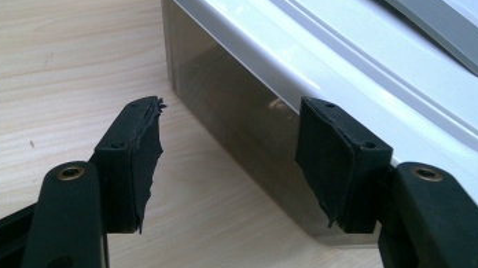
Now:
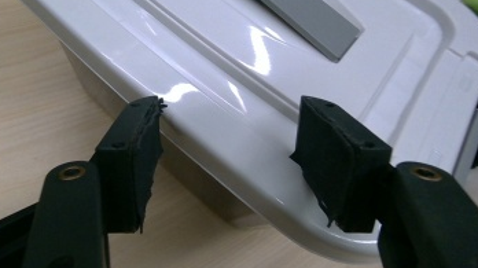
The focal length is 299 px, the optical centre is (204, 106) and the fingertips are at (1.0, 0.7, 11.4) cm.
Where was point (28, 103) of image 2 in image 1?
[121, 100]
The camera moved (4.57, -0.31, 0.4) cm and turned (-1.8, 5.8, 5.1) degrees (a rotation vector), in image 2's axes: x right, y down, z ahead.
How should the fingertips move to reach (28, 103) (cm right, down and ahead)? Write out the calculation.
Match in image 1: (121, 100)
Lens distortion: small
Without the rotation = (121, 100) rotated by (1.8, -5.8, -5.1) degrees = (87, 99)
Shift in x = 87 − 28 = 59 px
Pixels from centre = 87 − 204 = -117 px
Depth = (focal length × move right − pixels from centre × move ahead) ÷ shift = (299 × 4.57 − (-117) × 0.4) ÷ 59 = (1366.43 − (-46.8)) ÷ 59 = 1413.23 ÷ 59 = 24.0 cm
Right of the camera ≈ -14.3 cm
Down from the camera ≈ -0.2 cm
Offset = (right, down, depth) − fingertips = (-14.3, -0.2, 24.0) − (1.0, 0.7, 11.4) = (-15.3, -0.9, 12.6) cm
If I closed now, would that point be between the fingertips? no
